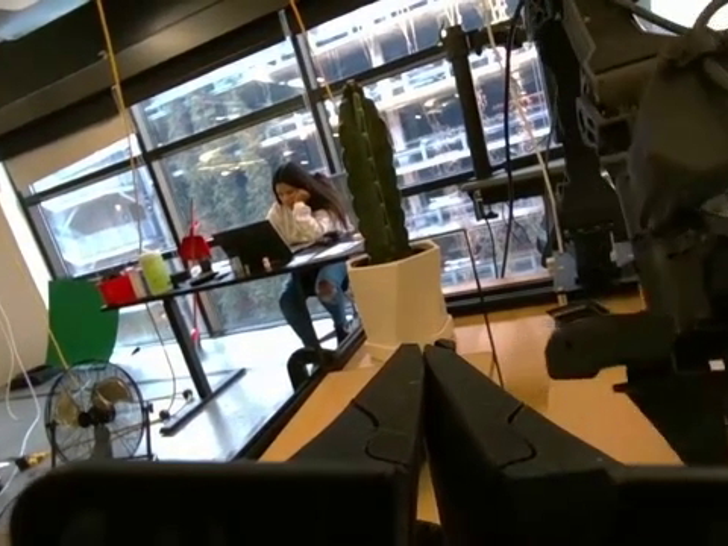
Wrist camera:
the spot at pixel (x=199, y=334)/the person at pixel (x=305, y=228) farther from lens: the spot at pixel (x=199, y=334)
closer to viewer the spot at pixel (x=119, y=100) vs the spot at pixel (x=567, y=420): the spot at pixel (x=567, y=420)
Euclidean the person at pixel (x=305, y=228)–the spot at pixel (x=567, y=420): 211 centimeters
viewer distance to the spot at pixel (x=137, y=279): 231 centimeters
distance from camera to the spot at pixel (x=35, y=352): 397 centimeters
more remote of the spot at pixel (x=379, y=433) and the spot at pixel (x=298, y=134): the spot at pixel (x=298, y=134)
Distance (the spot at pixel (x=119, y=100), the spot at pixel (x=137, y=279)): 193 centimeters
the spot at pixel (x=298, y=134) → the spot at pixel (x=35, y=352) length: 275 centimeters
